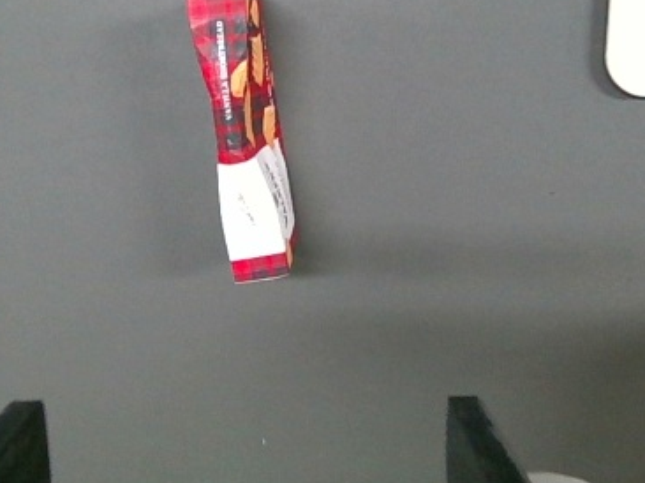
- Pixel x=226, y=140 to the point at x=247, y=133, how far in cm?
- 1.7 cm
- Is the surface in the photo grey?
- Yes, the surface is grey.
- I want to know how far pixel x=444, y=143 is from the camera. In cm, please.
- 57.7 cm
- How far away does pixel x=573, y=390 sit from the point where this was shot in cm?
- 64.4 cm
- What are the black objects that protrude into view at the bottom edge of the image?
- The gripper's fingers
- The point at x=247, y=133 — depth in cm?
- 48.2 cm
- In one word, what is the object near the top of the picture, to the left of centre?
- Packet
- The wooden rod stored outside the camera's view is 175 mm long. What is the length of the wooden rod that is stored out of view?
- 175 mm
